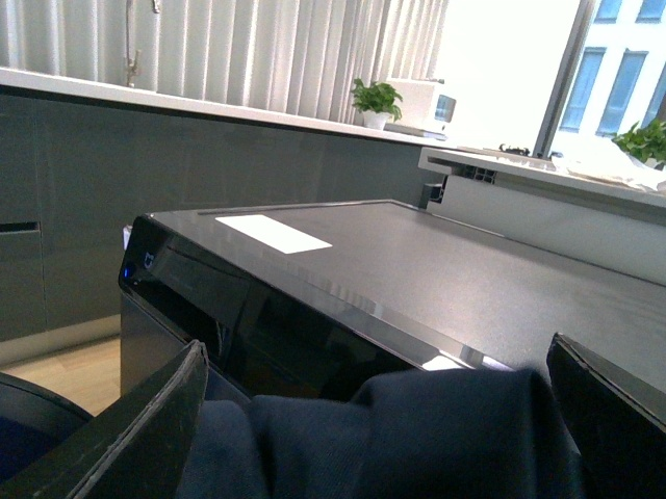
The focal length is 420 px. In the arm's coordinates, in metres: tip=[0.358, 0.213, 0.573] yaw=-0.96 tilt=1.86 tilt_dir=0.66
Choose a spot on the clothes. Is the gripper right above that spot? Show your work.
Clothes: pixel (416, 436)
Going straight down, the gripper lands at: (337, 475)
Offset right in the picture ≈ 0.017 m
Offset up in the picture ≈ -0.001 m
Picture right, in the arm's axes = (cos(yaw), sin(yaw)) = (cos(-0.96), sin(-0.96)) = (0.574, -0.819)
Picture up, in the arm's axes = (-sin(yaw), cos(yaw)) = (0.819, 0.574)
Move = offset right × picture right + offset up × picture up = 0.017 × (0.574, -0.819) + (-0.001) × (0.819, 0.574) = (0.009, -0.014) m
Goal = tip + move = (0.358, 0.213) + (0.009, -0.014) = (0.367, 0.199) m
Distance to move = √(0.009² + (-0.014)²) = 0.017 m
Lined up (within 0.02 m)? 0.017 < 0.02, so yes
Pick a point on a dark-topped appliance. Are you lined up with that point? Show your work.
Dark-topped appliance: pixel (437, 260)
Going straight down, the gripper lands at: (337, 475)
Offset right in the picture ≈ 0.136 m
Offset up in the picture ≈ 0.409 m
Picture right, in the arm's axes = (cos(yaw), sin(yaw)) = (cos(-0.96), sin(-0.96)) = (0.574, -0.819)
Picture up, in the arm's axes = (-sin(yaw), cos(yaw)) = (0.819, 0.574)
Move = offset right × picture right + offset up × picture up = 0.136 × (0.574, -0.819) + 0.409 × (0.819, 0.574) = (0.413, 0.123) m
Goal = tip + move = (0.358, 0.213) + (0.413, 0.123) = (0.771, 0.336) m
Distance to move = √(0.413² + 0.123²) = 0.431 m
Lined up (within 0.02 m)? 0.431 ≥ 0.02, so no
